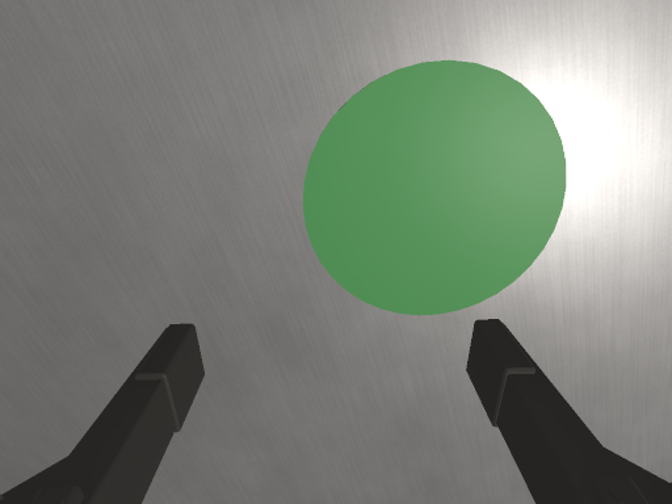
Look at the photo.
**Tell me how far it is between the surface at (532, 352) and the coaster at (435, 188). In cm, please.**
9.2 cm

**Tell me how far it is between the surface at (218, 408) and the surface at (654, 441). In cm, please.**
22.0 cm

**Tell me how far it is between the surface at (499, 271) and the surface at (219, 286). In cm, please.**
11.4 cm

